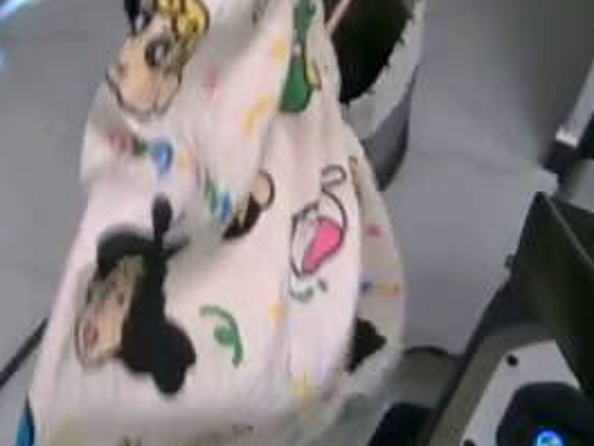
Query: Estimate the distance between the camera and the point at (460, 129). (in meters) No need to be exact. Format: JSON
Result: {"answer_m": 1.5}
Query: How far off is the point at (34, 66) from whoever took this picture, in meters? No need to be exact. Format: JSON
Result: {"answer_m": 1.7}
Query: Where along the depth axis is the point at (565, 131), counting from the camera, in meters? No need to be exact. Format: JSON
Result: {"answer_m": 1.4}
